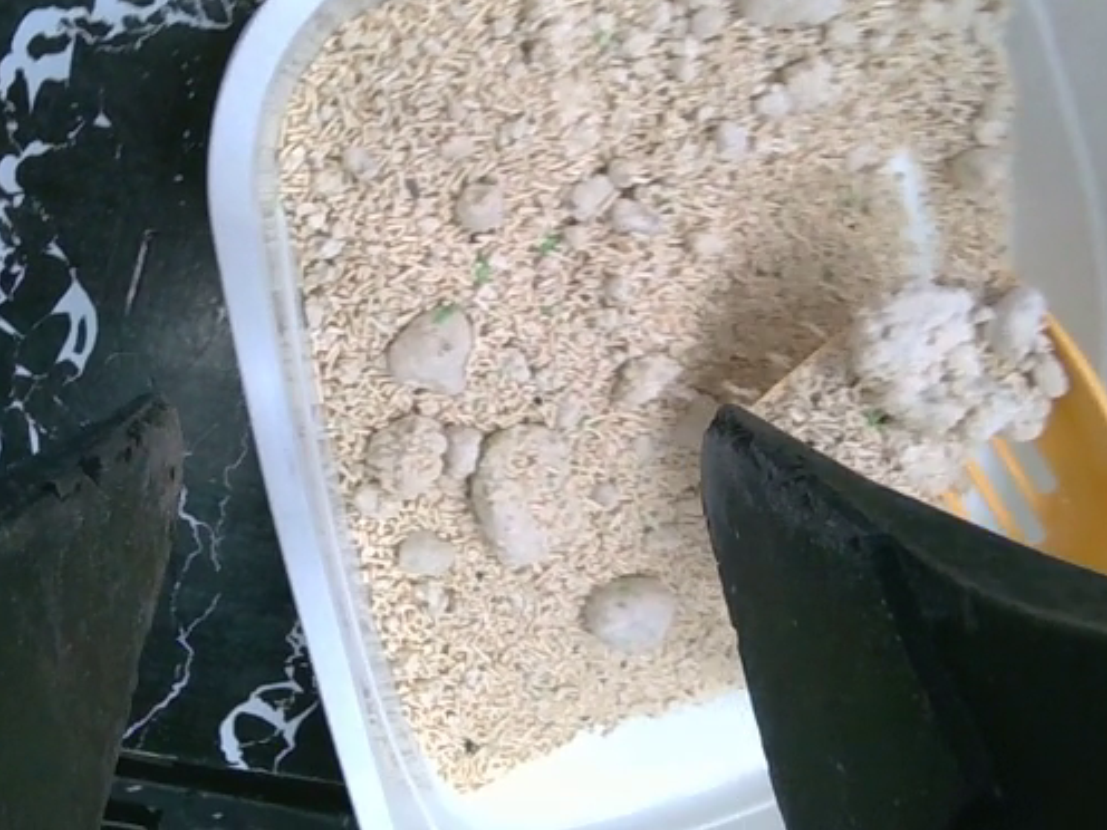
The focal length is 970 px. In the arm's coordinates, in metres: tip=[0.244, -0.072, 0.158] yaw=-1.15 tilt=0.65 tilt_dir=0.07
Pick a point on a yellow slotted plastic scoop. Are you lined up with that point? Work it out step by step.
Yellow slotted plastic scoop: pixel (1059, 491)
Where the gripper would land if lowered straight down: (332, 256)
Error right in the picture: about 0.206 m
Error up in the picture: about -0.073 m
Picture right, in the arm's axes = (cos(yaw), sin(yaw)) = (cos(-1.15), sin(-1.15)) = (0.408, -0.913)
Picture up, in the arm's axes = (-sin(yaw), cos(yaw)) = (0.913, 0.408)
Move = error right * picture right + error up * picture up = 0.206 * (0.408, -0.913) + (-0.073) * (0.913, 0.408) = (0.017, -0.218) m
Target = tip + move = (0.244, -0.072) + (0.017, -0.218) = (0.261, -0.290) m
Distance to move = sqrt(0.017^2 + (-0.218)^2) = 0.219 m
Lined up (within 0.02 m)? 0.219 >= 0.02, so no
